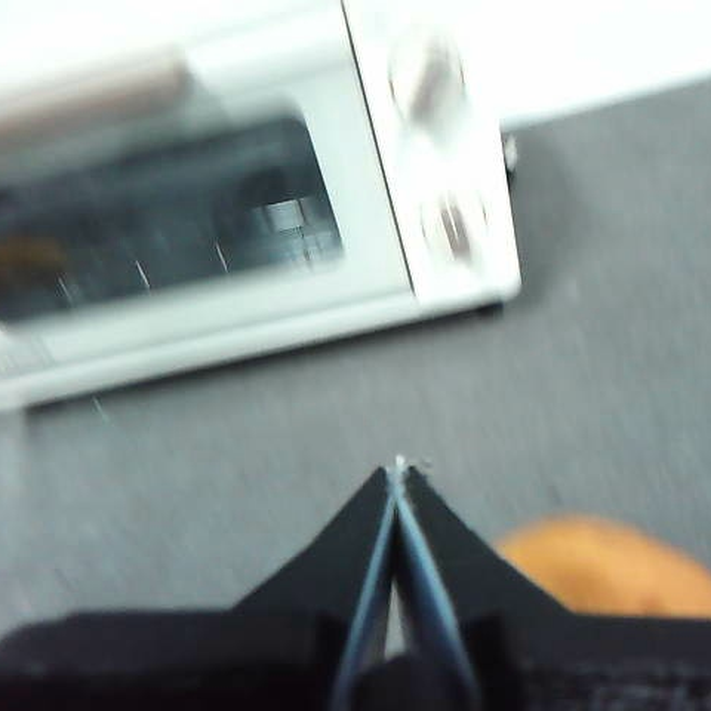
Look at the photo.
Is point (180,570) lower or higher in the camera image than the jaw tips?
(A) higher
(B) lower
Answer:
(B)
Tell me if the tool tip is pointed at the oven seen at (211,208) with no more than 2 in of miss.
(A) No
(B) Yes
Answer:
(A)
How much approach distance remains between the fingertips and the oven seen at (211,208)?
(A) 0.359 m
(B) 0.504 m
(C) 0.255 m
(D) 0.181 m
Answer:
(C)
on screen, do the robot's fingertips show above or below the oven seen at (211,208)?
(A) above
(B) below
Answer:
(B)
